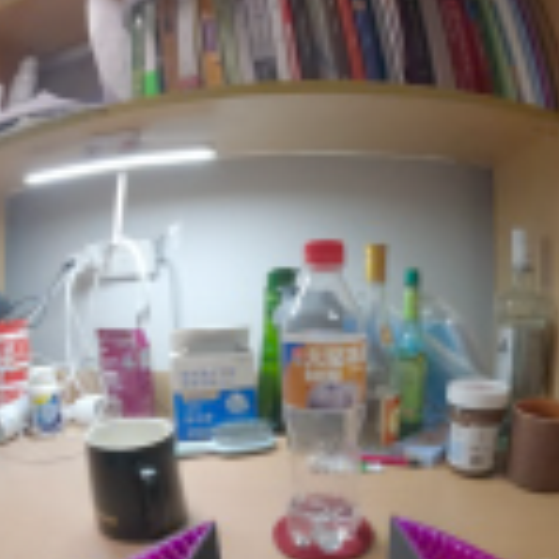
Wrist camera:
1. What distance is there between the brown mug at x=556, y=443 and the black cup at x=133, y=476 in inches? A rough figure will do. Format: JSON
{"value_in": 17}
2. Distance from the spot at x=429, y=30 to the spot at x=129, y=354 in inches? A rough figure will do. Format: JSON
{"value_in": 27}
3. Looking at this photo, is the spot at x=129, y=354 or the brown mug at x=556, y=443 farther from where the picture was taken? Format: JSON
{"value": "spot at x=129, y=354"}
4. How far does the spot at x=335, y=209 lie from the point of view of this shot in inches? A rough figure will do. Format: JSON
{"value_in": 33}
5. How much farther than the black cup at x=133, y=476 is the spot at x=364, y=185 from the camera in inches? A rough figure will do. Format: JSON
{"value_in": 20}
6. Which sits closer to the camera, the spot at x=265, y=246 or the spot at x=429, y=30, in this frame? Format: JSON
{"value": "spot at x=429, y=30"}
